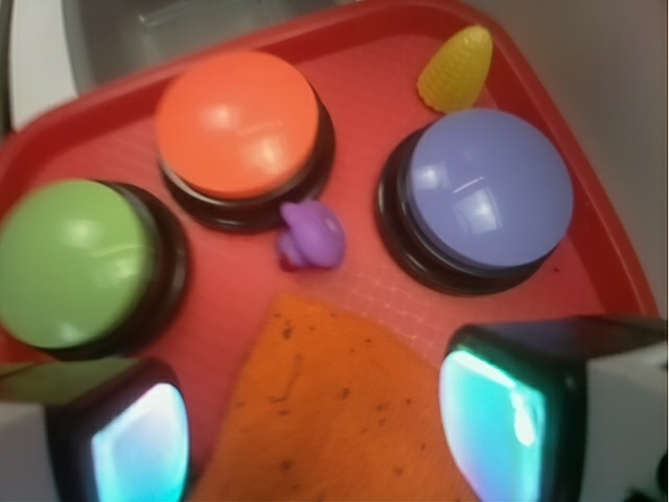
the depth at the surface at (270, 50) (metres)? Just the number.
0.178
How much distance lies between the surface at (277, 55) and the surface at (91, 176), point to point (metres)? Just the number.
0.117
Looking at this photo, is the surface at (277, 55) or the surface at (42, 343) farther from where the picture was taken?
surface at (277, 55)
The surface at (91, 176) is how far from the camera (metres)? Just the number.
0.173
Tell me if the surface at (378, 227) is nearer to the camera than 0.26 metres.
yes
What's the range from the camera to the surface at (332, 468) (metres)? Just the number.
0.109
